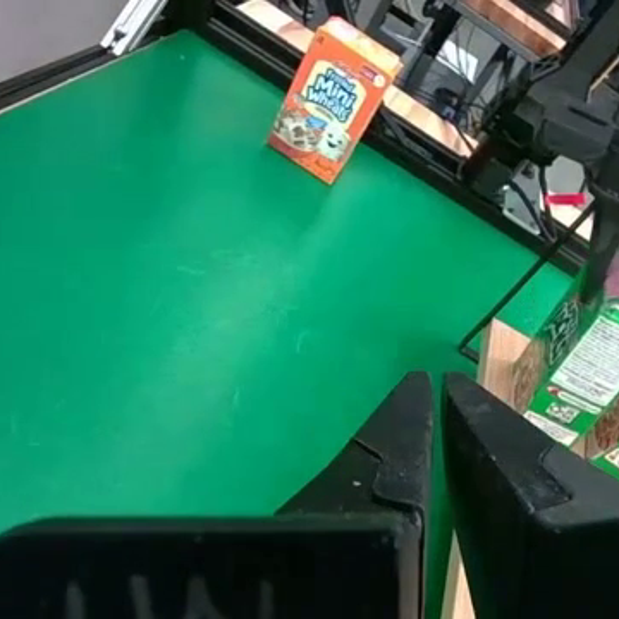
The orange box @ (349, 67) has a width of 7.3 centimetres.
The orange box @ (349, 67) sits 46.6 centimetres from the camera.
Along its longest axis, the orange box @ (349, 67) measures 12.4 centimetres.
